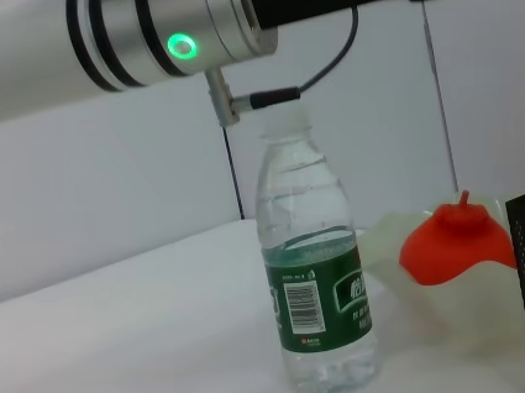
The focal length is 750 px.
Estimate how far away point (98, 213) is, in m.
0.901
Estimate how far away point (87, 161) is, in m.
0.896
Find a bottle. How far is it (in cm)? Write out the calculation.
Pixel: (305, 229)
Endpoints: (263, 258), (355, 240)
Size in the image = √((355 - 263)² + (258 - 240)²) = 94 px
Physical size ≈ 5.8 cm
Depth = focal length · physical size / size in the image = 750 · 5.8 / 94 = 46.3 cm
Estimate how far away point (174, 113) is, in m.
0.967
